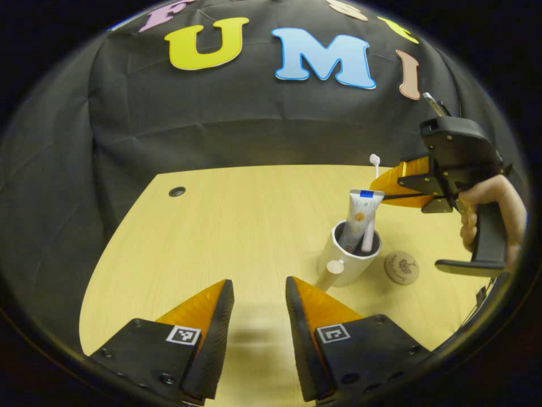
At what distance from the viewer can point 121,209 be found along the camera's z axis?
2.547 ft

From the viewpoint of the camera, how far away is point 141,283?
0.867ft

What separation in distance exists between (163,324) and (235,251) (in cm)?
30.1

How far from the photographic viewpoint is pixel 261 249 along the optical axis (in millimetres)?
365

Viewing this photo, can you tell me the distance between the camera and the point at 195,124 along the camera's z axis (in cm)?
62.5

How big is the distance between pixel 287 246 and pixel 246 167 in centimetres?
45.3

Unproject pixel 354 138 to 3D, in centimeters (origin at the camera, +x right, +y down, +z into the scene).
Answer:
(37.8, -32.8, 70.4)

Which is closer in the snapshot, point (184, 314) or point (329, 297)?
point (184, 314)

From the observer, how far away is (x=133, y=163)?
0.679 meters

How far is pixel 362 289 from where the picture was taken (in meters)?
0.276

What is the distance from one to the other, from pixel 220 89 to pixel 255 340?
32.71 inches

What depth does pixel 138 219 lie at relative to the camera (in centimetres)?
42.8

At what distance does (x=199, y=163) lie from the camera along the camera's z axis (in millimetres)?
738

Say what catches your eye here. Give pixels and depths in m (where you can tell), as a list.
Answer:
- wooden desktop [236,225]: 0.425 m
- white cup [346,258]: 0.232 m
- round wooden coaster [401,268]: 0.303 m
- white toothbrush [369,234]
- black cloth wall [236,124]: 0.649 m

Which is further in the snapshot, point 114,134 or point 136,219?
point 114,134

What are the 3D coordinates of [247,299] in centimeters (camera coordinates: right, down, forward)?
(-3.7, 18.6, 26.8)

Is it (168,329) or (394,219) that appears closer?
(168,329)

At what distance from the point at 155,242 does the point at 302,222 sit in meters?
0.367
